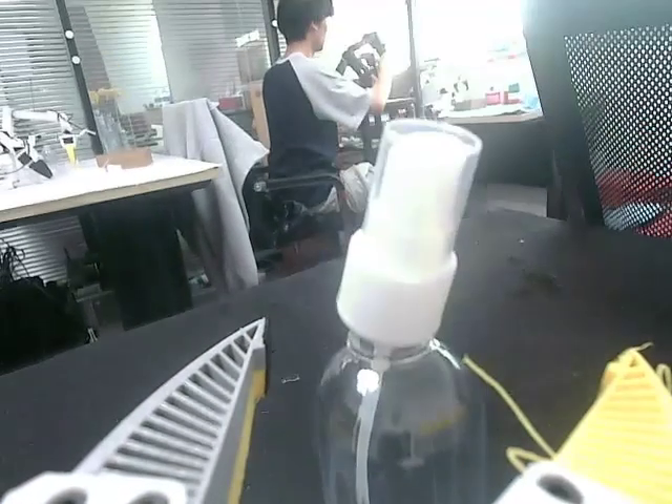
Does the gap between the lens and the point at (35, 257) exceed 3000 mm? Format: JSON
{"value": false}
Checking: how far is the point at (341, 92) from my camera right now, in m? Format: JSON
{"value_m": 1.517}
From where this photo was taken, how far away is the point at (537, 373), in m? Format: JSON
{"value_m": 0.263}
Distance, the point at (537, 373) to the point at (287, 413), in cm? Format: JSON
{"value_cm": 13.8}
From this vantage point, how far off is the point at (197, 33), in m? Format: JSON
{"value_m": 2.383}
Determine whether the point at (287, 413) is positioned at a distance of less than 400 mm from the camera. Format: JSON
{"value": true}
